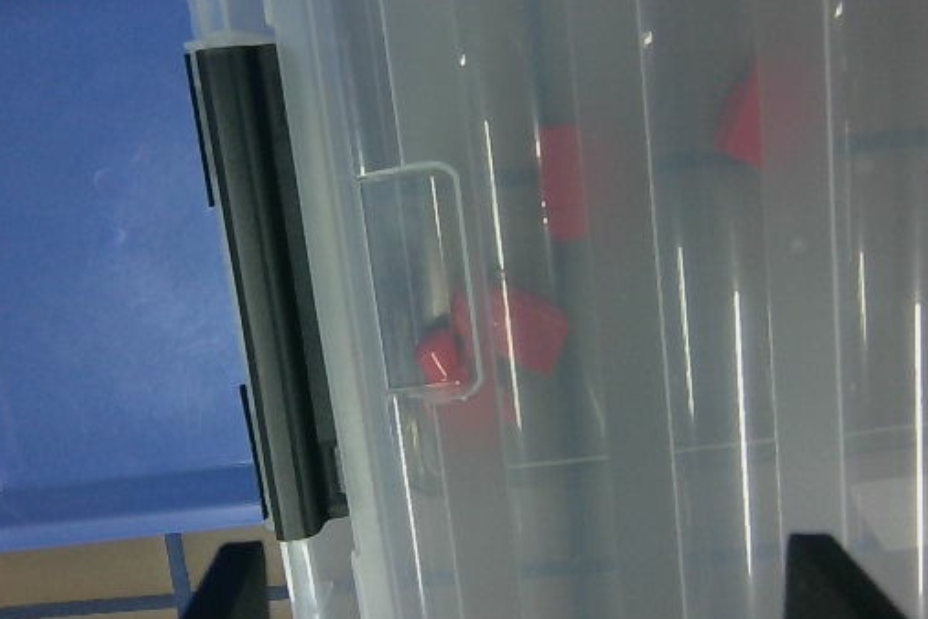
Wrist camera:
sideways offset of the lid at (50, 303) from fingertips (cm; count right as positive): -23.6
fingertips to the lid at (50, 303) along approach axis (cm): 30.2
